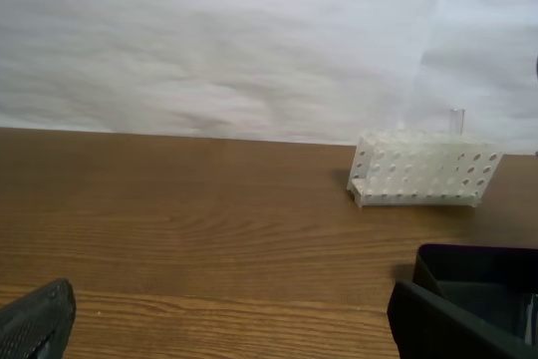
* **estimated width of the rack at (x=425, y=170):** 10 centimetres.
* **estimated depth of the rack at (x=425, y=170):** 44 centimetres.
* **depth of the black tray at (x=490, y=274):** 33 centimetres.
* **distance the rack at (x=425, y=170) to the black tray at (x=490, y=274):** 15 centimetres.
